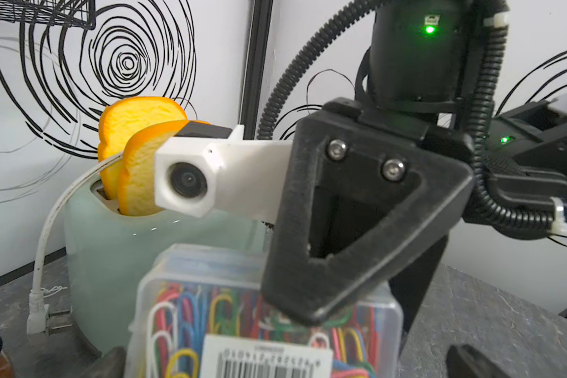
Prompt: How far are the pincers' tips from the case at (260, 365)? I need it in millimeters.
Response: 19 mm

